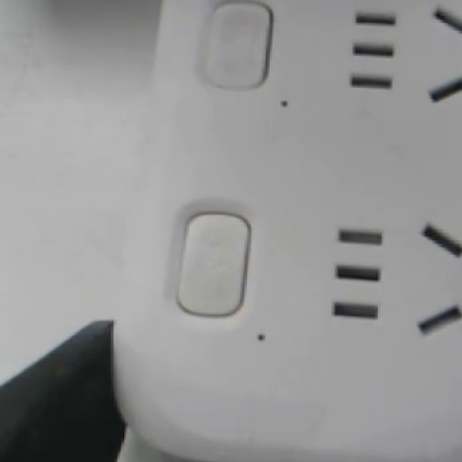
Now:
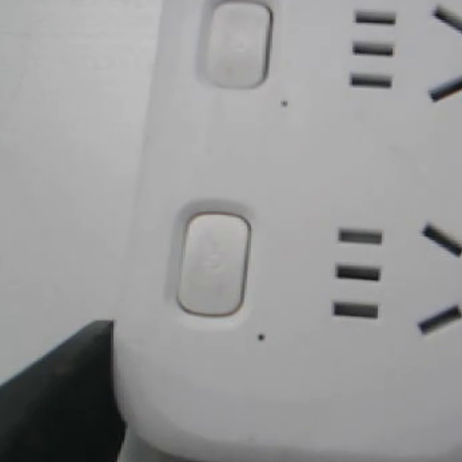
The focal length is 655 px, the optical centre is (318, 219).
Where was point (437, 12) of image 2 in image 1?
[437, 13]
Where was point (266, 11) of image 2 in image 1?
[267, 12]
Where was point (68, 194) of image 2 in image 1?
[70, 194]
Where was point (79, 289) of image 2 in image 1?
[80, 289]
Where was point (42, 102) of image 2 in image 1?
[43, 102]
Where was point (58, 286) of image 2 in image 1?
[59, 286]
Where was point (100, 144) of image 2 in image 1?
[102, 145]
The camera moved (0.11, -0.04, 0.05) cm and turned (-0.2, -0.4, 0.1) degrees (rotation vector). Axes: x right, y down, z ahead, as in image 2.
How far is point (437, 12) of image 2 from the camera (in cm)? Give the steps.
In image 1: (437, 13)
Lens distortion: small
Without the rotation = (437, 13) rotated by (0.2, 0.4, -0.1) degrees = (442, 10)
Parallax in x = 442 - 437 = 5 px, too small to triangulate
Depth ≈ 12.8 cm
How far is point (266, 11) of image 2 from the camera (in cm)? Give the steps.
In image 1: (267, 12)
Lens distortion: small
Without the rotation = (267, 12) rotated by (0.2, 0.4, -0.1) degrees = (271, 10)
Parallax in x = 271 - 266 = 5 px, too small to triangulate
Depth ≈ 12.6 cm
